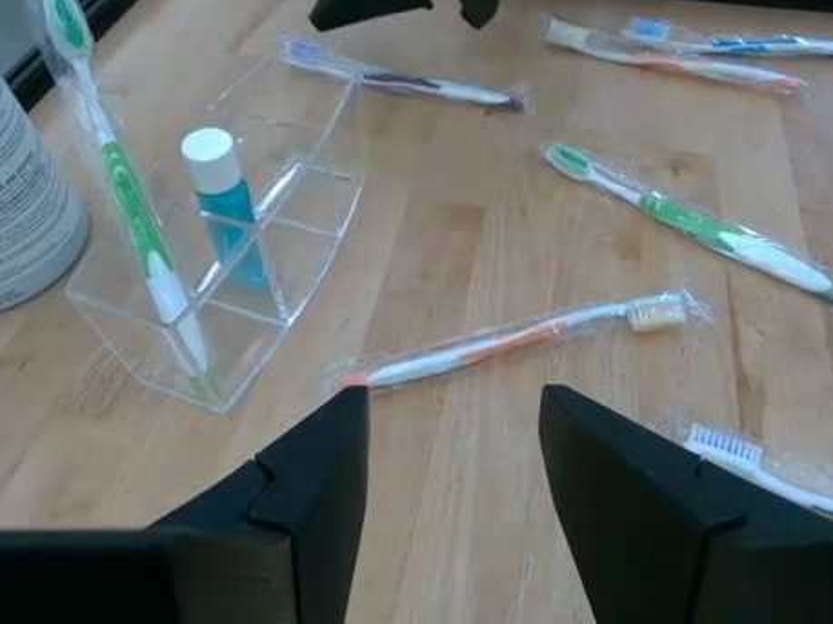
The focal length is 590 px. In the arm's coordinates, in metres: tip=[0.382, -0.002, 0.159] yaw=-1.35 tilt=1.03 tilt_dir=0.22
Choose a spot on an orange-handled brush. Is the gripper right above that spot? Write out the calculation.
Orange-handled brush: at (511, 341)
Where the gripper would land: (425, 602)
Error right in the picture: about 0.047 m
Error up in the picture: about 0.119 m
Picture right, in the arm's axes = (cos(yaw), sin(yaw)) = (cos(-1.35), sin(-1.35)) = (0.219, -0.976)
Picture up, in the arm's axes = (-sin(yaw), cos(yaw)) = (0.976, 0.219)
Move = error right * picture right + error up * picture up = 0.047 * (0.219, -0.976) + 0.119 * (0.976, 0.219) = (0.126, -0.020) m
Target = tip + move = (0.382, -0.002) + (0.126, -0.020) = (0.508, -0.022) m
Distance to move = sqrt(0.126^2 + (-0.020)^2) = 0.128 m
Lined up (within 0.02 m)? 0.128 >= 0.02, so no
